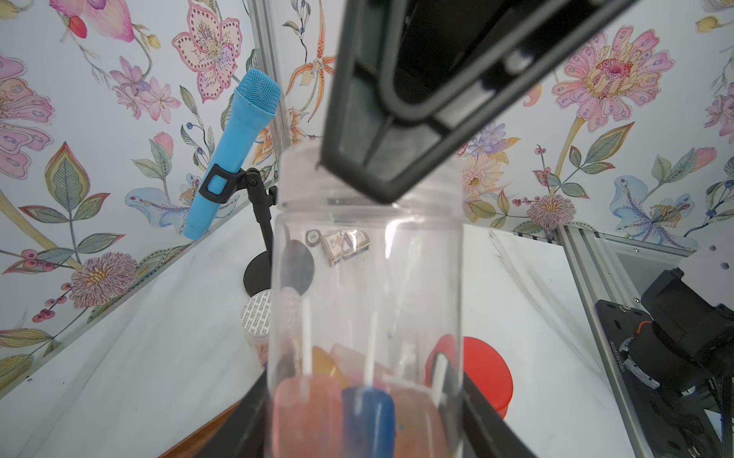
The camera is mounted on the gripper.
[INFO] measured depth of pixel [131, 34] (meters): 0.39
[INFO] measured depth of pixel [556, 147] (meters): 0.53
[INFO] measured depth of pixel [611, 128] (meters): 0.48
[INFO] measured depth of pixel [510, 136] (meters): 0.55
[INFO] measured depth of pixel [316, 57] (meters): 0.61
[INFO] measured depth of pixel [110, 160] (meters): 0.39
